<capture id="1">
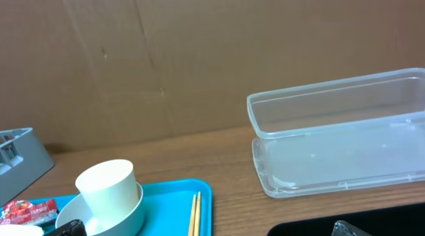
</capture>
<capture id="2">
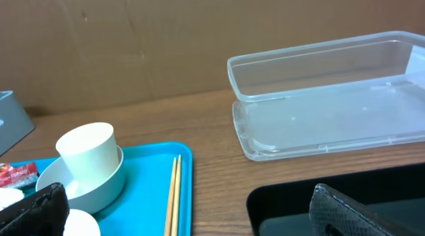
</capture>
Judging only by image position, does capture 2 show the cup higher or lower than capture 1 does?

higher

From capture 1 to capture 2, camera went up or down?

down

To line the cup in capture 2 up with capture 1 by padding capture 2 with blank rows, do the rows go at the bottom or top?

top

